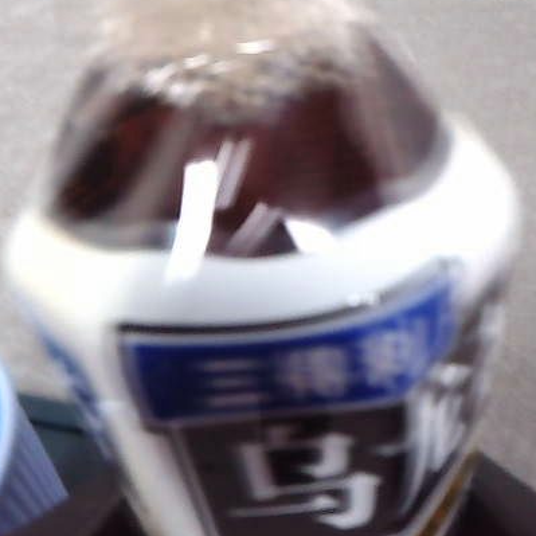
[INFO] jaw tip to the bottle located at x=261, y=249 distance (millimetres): 54
